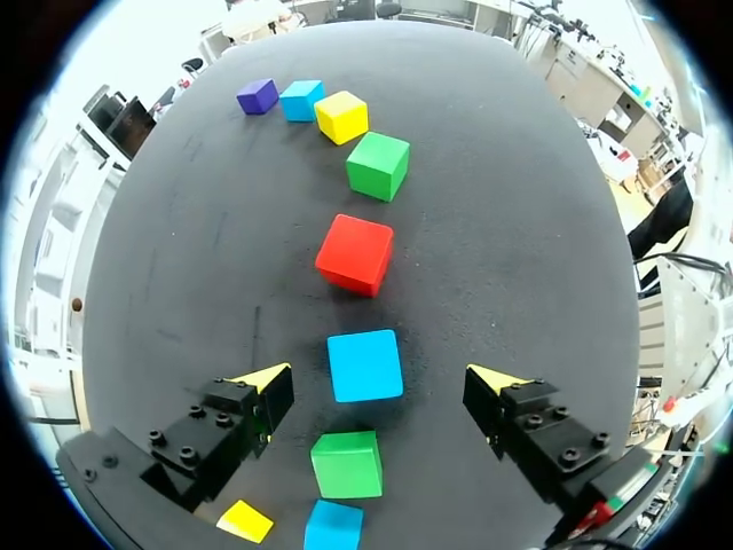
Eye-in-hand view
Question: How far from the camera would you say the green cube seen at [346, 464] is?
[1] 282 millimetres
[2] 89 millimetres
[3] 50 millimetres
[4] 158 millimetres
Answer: 2

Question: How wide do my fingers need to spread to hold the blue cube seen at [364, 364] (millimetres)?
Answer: 31 millimetres

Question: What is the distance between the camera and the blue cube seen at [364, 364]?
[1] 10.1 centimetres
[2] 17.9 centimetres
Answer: 1

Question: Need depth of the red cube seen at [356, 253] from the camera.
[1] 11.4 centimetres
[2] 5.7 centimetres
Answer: 1

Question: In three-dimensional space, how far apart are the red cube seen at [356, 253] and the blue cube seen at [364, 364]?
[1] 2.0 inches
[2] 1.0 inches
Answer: 1

